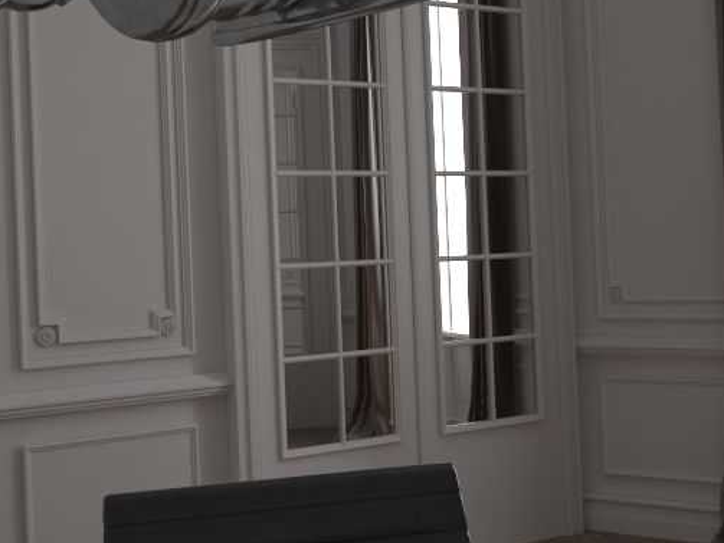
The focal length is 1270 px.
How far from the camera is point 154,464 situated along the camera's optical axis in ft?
14.3

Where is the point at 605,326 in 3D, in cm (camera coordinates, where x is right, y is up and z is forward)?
(102, -23, 529)

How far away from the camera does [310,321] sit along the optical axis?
4.64 m

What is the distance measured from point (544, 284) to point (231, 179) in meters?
1.48

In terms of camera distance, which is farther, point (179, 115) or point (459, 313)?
point (459, 313)

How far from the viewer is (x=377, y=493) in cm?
173

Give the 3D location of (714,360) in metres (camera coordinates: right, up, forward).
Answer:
(1.39, -0.35, 4.96)

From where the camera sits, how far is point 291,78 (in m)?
4.60

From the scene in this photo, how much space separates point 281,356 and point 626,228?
5.22 feet

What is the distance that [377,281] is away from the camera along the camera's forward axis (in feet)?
15.7

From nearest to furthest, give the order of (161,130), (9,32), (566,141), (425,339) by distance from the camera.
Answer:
(9,32), (161,130), (425,339), (566,141)

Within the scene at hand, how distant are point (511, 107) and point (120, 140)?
1654mm

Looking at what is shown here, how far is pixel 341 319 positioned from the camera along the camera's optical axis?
4711mm

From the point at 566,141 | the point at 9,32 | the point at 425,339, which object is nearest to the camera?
the point at 9,32

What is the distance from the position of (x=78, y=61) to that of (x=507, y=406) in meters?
2.14

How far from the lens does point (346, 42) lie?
4.73 metres

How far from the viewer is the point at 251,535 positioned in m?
1.68

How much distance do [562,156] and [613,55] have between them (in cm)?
47

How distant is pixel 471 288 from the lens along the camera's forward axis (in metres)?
5.03

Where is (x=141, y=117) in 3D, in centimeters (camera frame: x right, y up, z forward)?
(-74, 52, 436)

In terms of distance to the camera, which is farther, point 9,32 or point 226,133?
point 226,133

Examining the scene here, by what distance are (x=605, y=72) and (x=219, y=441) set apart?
2192 millimetres

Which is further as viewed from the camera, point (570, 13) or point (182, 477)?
point (570, 13)
